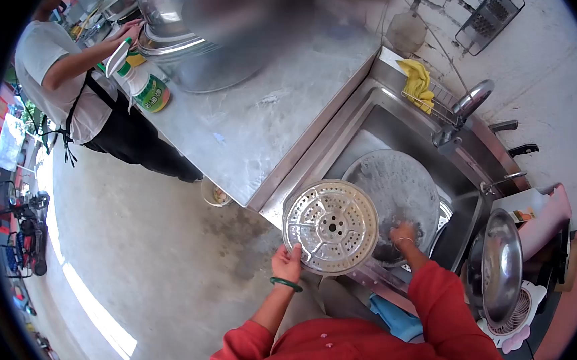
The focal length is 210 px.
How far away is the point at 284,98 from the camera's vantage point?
0.409 m

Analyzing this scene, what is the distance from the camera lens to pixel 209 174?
1.236 ft

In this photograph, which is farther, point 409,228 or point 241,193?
point 409,228

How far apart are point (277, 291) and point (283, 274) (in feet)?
0.140

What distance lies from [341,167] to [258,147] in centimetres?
41.3

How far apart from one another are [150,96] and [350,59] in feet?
1.584

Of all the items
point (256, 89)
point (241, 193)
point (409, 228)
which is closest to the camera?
point (241, 193)

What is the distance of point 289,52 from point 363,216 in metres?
0.450

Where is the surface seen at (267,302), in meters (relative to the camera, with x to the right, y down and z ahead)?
(-0.046, 0.245, 0.356)

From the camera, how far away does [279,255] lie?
1.467 feet

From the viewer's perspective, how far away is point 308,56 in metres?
0.438

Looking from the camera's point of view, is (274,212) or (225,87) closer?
(225,87)

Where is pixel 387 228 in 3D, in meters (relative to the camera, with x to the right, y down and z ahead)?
(0.301, 0.152, 0.565)

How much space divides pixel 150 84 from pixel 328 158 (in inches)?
18.68

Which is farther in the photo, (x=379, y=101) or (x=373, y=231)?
(x=379, y=101)

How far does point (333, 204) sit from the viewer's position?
19.27 inches

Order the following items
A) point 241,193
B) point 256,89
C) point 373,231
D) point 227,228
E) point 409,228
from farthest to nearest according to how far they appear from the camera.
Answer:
point 227,228
point 409,228
point 373,231
point 256,89
point 241,193

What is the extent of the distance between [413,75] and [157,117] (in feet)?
2.275

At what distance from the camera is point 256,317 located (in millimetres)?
344

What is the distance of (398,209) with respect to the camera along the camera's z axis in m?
0.568

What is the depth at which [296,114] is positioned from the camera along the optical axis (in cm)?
40.0

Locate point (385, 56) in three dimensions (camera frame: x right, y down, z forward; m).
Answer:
(0.288, -0.375, 0.488)

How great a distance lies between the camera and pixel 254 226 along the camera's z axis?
1.261 m
